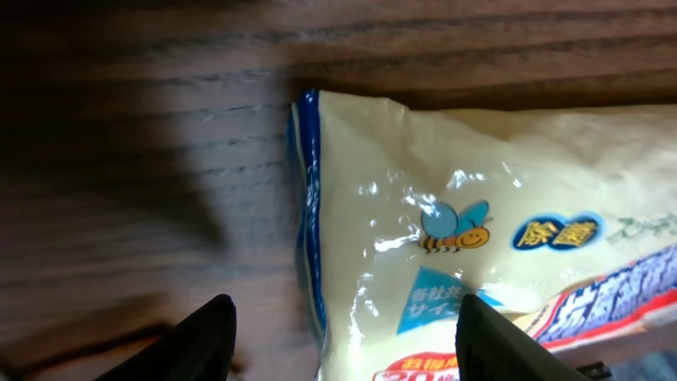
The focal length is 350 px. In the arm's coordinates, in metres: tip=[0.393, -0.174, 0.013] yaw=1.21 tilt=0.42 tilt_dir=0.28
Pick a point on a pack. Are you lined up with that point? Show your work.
Pack: at (454, 189)
Going straight down, the gripper lands at: (336, 312)
Offset right in the image ≈ 0.027 m
Offset up in the image ≈ 0.040 m
Image right, in the arm's axes = (cos(yaw), sin(yaw)) = (cos(1.21), sin(1.21)) = (0.353, 0.936)
Image up, in the arm's axes = (-sin(yaw), cos(yaw)) = (-0.936, 0.353)
Move = offset right * image right + offset up * image up = 0.027 * (0.353, 0.936) + 0.040 * (-0.936, 0.353) = (-0.028, 0.039) m
New position = tip + move = (0.393, -0.174) + (-0.028, 0.039) = (0.365, -0.135) m
Length of the move = sqrt((-0.028)^2 + 0.039^2) = 0.048 m
Lined up (within 0.02 m)? 0.048 >= 0.02, so no
